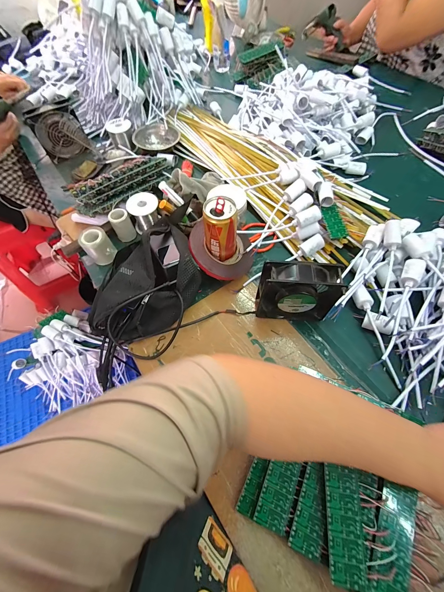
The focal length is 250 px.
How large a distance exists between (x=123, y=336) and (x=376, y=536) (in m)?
0.441

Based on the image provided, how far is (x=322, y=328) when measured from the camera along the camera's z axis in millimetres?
458

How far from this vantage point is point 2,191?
0.905 metres

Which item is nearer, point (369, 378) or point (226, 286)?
point (369, 378)

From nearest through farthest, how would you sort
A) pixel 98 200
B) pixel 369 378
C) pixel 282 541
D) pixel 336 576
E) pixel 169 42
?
pixel 336 576
pixel 282 541
pixel 369 378
pixel 98 200
pixel 169 42

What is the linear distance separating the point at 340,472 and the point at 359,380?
0.147 metres

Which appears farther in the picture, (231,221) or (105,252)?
(105,252)

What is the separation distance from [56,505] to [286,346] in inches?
14.33

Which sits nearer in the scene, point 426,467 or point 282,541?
point 426,467

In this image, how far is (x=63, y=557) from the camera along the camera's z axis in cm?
12.5

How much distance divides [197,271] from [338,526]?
0.390 metres

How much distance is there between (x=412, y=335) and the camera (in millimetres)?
409

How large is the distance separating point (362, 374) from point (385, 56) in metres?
1.163

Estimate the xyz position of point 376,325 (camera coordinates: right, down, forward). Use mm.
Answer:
(261, 50, 424)

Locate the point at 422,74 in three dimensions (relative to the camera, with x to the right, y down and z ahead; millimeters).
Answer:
(714, -790, 895)

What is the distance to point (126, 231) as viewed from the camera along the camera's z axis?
1.873 feet

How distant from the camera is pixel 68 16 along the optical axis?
996 millimetres

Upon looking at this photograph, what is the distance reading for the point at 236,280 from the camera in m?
0.501

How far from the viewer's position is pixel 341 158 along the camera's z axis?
643 mm

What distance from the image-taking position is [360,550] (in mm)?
278

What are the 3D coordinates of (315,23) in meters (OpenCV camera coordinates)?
(0.348, -1.017, 0.936)

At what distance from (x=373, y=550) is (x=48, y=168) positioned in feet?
3.458

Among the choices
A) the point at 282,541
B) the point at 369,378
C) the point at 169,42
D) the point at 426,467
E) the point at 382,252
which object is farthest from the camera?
the point at 169,42
